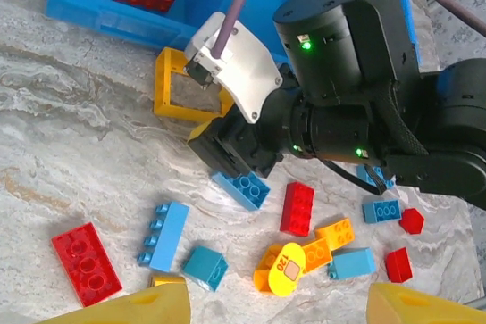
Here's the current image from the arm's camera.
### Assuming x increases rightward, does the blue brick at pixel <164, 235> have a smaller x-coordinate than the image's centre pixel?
Yes.

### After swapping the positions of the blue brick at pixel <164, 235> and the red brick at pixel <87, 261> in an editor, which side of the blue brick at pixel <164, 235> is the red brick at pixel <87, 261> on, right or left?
Right.

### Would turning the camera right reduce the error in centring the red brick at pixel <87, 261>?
No.

